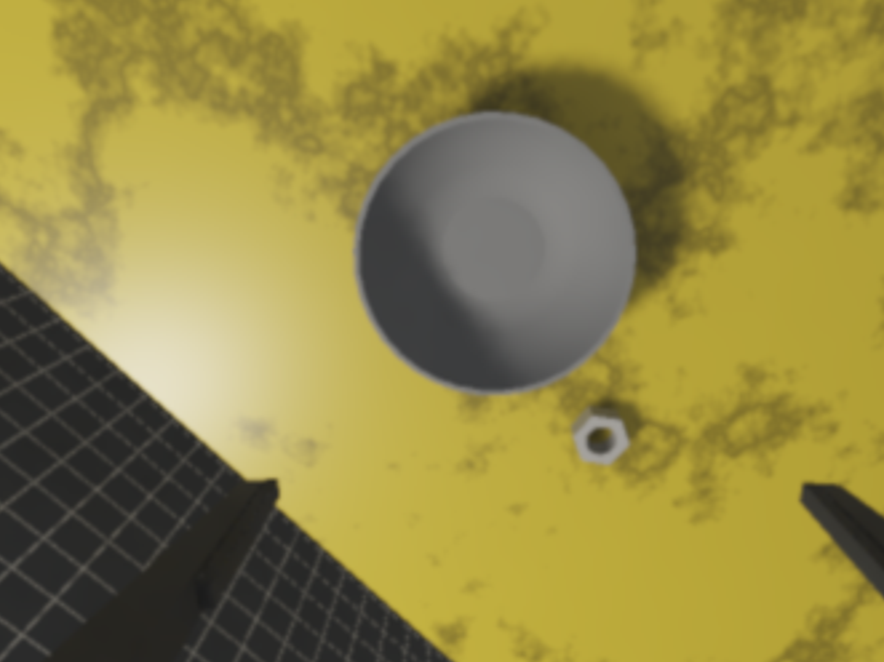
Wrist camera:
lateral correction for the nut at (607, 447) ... right
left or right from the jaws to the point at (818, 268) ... right
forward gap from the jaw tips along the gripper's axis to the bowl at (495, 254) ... 11.5 in
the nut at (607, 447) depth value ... 17.5 in
